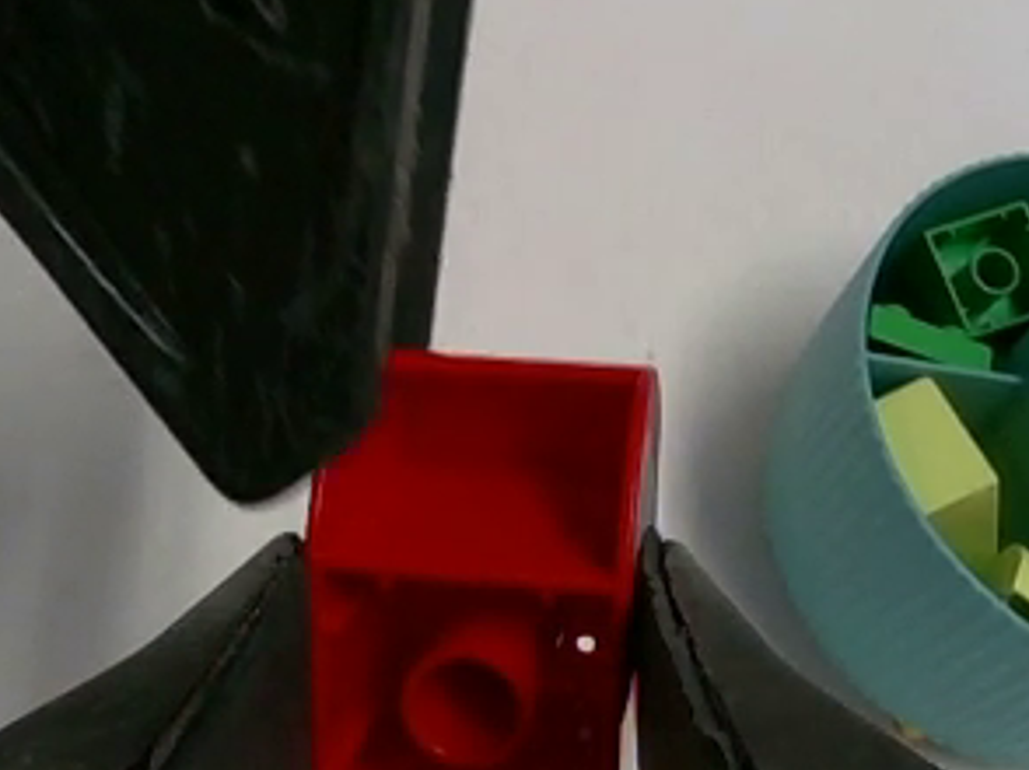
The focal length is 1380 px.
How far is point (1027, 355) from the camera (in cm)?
32.7
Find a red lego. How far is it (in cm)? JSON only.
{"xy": [477, 530], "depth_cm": 13.2}
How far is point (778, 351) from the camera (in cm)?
42.9
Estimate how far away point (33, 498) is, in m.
0.359
